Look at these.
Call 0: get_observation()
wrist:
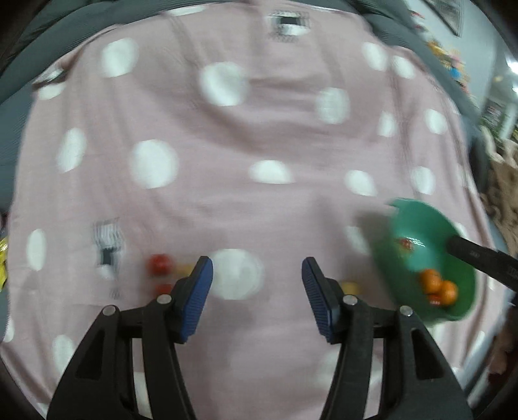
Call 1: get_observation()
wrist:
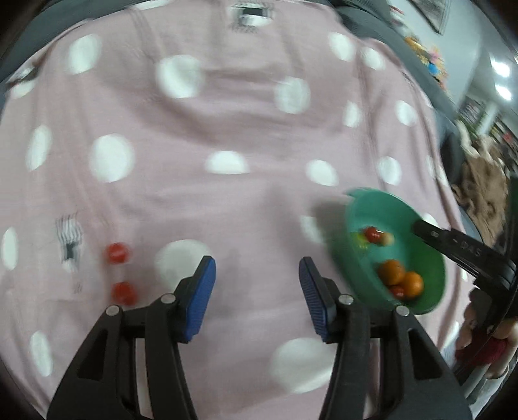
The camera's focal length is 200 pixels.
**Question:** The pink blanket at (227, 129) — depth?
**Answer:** 12.1 inches.

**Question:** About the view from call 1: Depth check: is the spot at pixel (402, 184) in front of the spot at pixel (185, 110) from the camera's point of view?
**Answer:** No.

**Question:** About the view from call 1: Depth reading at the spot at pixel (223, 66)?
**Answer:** 9.3 inches.

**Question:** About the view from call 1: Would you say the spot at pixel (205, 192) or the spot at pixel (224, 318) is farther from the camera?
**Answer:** The spot at pixel (205, 192).

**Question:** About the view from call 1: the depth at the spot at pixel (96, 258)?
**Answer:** 6.4 inches.

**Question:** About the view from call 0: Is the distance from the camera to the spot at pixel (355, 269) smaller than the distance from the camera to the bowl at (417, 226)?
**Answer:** Yes.

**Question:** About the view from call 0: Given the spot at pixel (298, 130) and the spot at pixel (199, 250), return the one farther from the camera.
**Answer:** The spot at pixel (298, 130).

